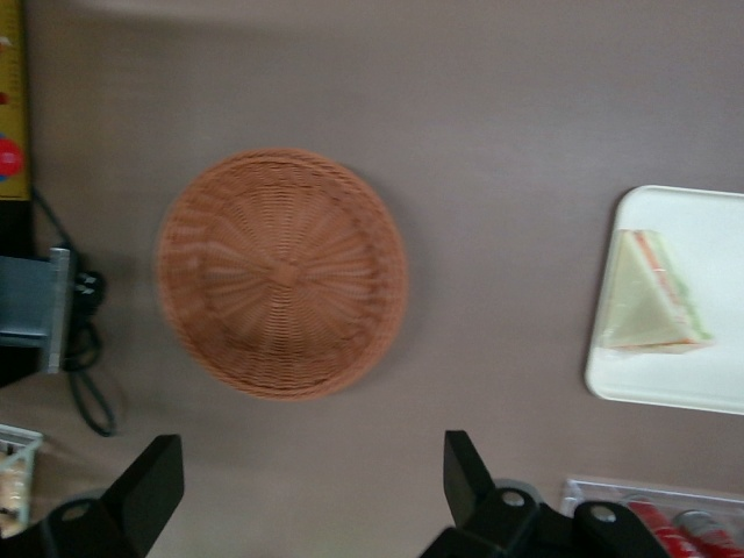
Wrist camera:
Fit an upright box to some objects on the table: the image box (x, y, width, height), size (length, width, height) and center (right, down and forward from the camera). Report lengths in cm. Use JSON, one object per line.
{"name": "round wicker basket", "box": [158, 149, 250, 251], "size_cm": [28.4, 28.3, 5.8], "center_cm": [-10.5, -0.3, 54.5]}

